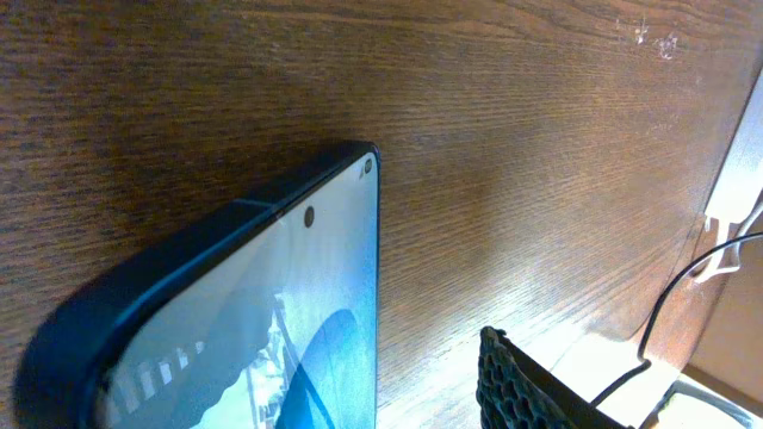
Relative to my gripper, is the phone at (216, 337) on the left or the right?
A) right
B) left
B
